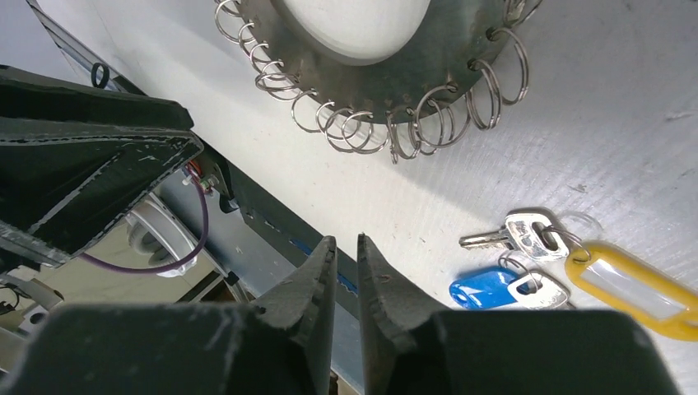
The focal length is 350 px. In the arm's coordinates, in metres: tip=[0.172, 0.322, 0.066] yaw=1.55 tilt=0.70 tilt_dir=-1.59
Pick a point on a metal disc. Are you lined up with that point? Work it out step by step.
Metal disc: at (381, 86)
Going straight down, the gripper lands at: (408, 172)
Gap right in the image ≈ -0.016 m
Gap up in the image ≈ 0.045 m
Image right, in the arm's axes = (cos(yaw), sin(yaw)) = (cos(1.55), sin(1.55)) = (0.021, 1.000)
Image up, in the arm's axes = (-sin(yaw), cos(yaw)) = (-1.000, 0.021)
Move = gap right × image right + gap up × image up = -0.016 × (0.021, 1.000) + 0.045 × (-1.000, 0.021) = (-0.045, -0.015) m
Goal = tip + move = (0.172, 0.322) + (-0.045, -0.015) = (0.127, 0.307) m
Distance to move = √((-0.045)² + (-0.015)²) = 0.047 m
Lined up (within 0.02 m)? 0.047 ≥ 0.02, so no
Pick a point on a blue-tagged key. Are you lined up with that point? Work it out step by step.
Blue-tagged key: at (478, 290)
Going straight down, the gripper lands at: (408, 172)
Gap right in the image ≈ 0.056 m
Gap up in the image ≈ -0.050 m
Image right, in the arm's axes = (cos(yaw), sin(yaw)) = (cos(1.55), sin(1.55)) = (0.021, 1.000)
Image up, in the arm's axes = (-sin(yaw), cos(yaw)) = (-1.000, 0.021)
Move = gap right × image right + gap up × image up = 0.056 × (0.021, 1.000) + (-0.050) × (-1.000, 0.021) = (0.051, 0.055) m
Goal = tip + move = (0.172, 0.322) + (0.051, 0.055) = (0.223, 0.377) m
Distance to move = √(0.051² + 0.055²) = 0.075 m
Lined up (within 0.02 m)? 0.075 ≥ 0.02, so no
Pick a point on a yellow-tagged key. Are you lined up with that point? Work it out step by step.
Yellow-tagged key: at (626, 284)
Going straight down, the gripper lands at: (408, 172)
Gap right in the image ≈ 0.096 m
Gap up in the image ≈ 0.008 m (as if seen from straight overhead; perspective puts the point's pixel below the landing spot)
Image right, in the arm's axes = (cos(yaw), sin(yaw)) = (cos(1.55), sin(1.55)) = (0.021, 1.000)
Image up, in the arm's axes = (-sin(yaw), cos(yaw)) = (-1.000, 0.021)
Move = gap right × image right + gap up × image up = 0.096 × (0.021, 1.000) + 0.008 × (-1.000, 0.021) = (-0.006, 0.096) m
Goal = tip + move = (0.172, 0.322) + (-0.006, 0.096) = (0.166, 0.418) m
Distance to move = √((-0.006)² + 0.096²) = 0.096 m
Lined up (within 0.02 m)? 0.096 ≥ 0.02, so no
